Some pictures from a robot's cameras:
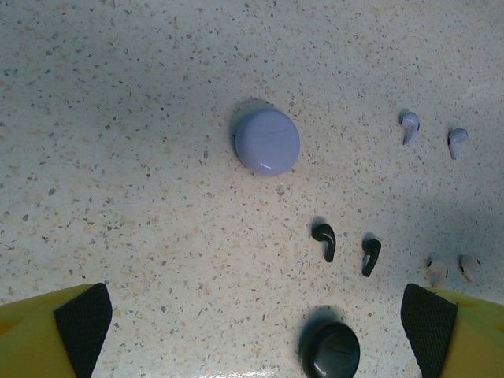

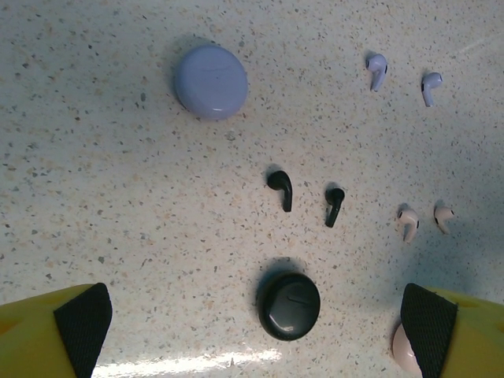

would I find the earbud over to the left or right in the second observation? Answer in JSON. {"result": "right"}
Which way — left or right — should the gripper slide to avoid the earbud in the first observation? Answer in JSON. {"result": "left"}
